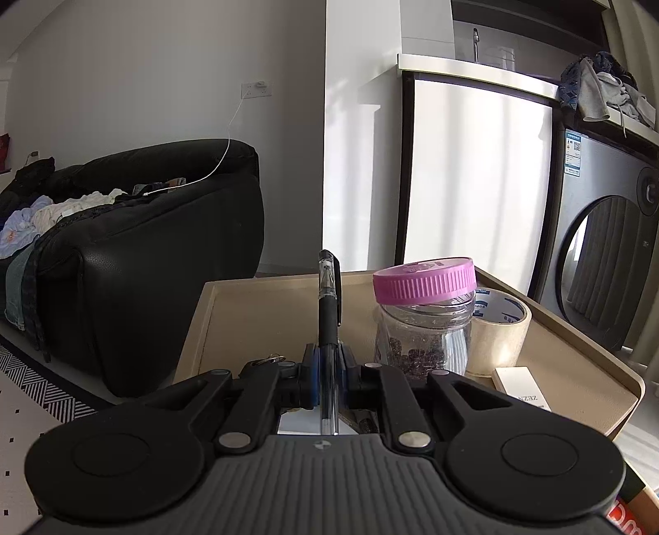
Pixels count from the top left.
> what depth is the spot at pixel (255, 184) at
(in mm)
Roughly 1323 mm
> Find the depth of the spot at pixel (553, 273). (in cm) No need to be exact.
Roughly 78 cm
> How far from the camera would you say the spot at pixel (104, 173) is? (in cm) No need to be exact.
Roughly 130 cm
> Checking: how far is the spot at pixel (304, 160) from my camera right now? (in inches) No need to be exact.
Roughly 56 in
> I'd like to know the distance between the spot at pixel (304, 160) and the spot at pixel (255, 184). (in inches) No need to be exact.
Roughly 11 in
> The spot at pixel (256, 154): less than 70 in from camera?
Yep
